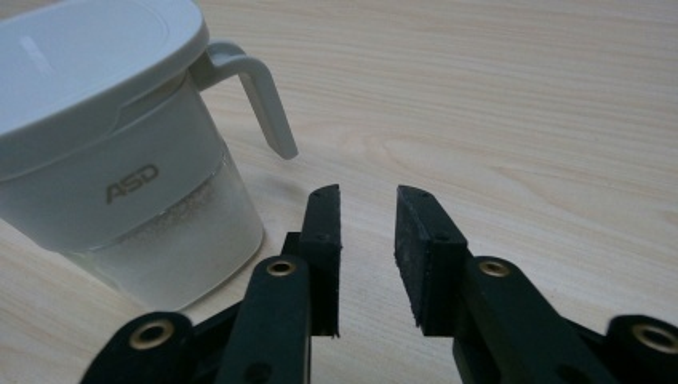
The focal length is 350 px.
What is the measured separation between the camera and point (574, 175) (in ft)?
0.67

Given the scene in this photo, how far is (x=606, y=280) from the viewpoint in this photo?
0.16 meters

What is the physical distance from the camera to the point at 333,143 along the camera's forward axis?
235 mm

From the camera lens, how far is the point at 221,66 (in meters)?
0.14

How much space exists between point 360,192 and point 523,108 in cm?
13.7

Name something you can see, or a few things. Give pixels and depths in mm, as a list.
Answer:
- container [112,151]: 104 mm

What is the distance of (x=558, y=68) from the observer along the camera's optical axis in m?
0.27

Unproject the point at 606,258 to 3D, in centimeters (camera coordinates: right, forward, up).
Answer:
(13.4, 17.1, -3.3)

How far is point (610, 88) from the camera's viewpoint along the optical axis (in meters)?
0.25

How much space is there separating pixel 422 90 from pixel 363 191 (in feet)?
0.35

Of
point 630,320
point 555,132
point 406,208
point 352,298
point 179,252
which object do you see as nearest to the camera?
point 630,320

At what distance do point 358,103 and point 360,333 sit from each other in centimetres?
16.7

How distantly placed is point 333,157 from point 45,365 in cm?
17.9

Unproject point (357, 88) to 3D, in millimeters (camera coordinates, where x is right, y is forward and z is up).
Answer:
(15, 271, 81)

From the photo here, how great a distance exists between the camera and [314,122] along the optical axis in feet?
0.82

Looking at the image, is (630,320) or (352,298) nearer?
(630,320)

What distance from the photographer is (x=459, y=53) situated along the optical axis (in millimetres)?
292
